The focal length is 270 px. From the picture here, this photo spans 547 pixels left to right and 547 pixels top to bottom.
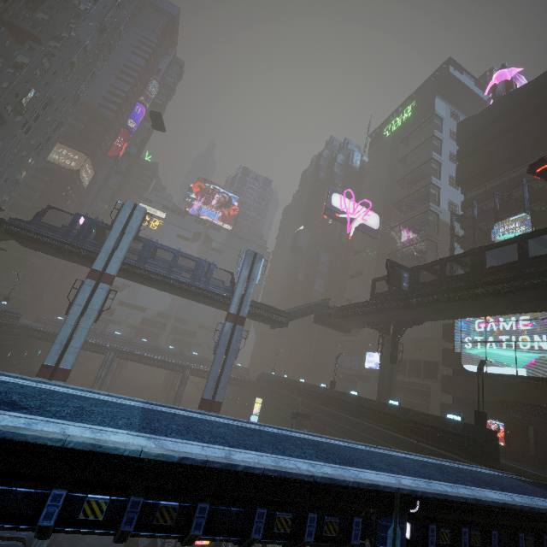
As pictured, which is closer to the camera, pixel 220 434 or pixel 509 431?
pixel 220 434

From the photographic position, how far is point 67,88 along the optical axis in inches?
2248

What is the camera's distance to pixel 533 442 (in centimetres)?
2264

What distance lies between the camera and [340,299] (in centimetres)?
6931

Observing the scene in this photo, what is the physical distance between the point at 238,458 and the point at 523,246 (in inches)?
916

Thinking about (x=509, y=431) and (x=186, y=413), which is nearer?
(x=186, y=413)

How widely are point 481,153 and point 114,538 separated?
49.7 m

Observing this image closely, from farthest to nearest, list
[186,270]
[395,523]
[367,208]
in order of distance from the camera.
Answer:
[367,208] → [186,270] → [395,523]

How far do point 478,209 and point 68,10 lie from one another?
82.0m

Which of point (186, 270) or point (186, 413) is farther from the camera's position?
point (186, 270)

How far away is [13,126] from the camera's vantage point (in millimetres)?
46406

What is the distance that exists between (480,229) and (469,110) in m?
46.6

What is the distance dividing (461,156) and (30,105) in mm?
72019

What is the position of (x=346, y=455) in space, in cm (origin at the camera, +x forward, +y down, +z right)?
(898, 599, 240)

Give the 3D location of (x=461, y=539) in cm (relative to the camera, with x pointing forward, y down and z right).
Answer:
(793, 772, 547)

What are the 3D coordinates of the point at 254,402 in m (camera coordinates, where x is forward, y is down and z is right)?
(50.47, 23.74, -3.55)

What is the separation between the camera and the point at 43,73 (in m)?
49.6

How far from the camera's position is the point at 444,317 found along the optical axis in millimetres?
27109

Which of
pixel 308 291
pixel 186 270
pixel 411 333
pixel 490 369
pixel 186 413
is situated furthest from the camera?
pixel 308 291

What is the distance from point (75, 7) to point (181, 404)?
313 feet

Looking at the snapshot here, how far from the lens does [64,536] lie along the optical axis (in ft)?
68.8

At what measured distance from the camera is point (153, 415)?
25.3ft

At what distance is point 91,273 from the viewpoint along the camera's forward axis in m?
26.2
